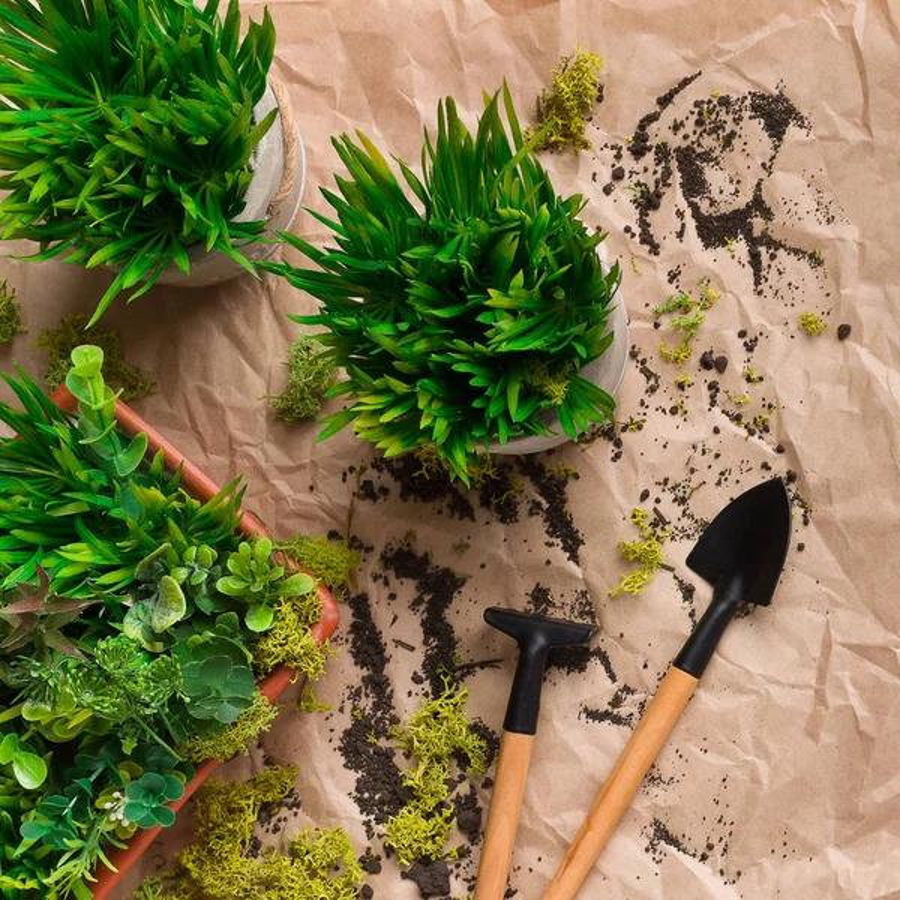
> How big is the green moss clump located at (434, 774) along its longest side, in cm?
7.7
